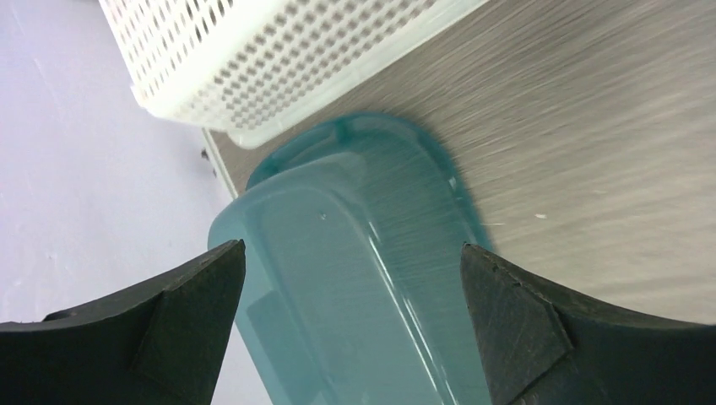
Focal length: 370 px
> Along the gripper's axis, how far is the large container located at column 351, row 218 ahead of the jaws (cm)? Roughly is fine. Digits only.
6
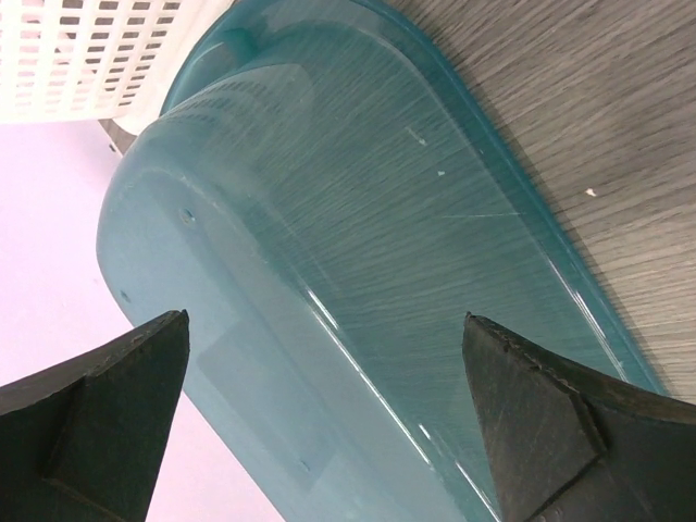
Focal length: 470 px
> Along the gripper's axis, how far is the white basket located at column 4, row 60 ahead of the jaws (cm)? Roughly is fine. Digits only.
12
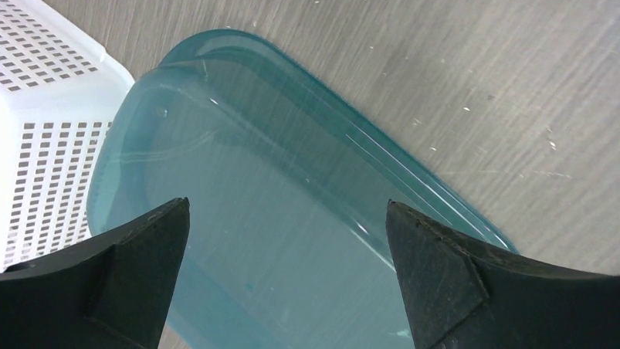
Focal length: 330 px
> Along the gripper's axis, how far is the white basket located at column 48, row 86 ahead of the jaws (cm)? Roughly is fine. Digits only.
15
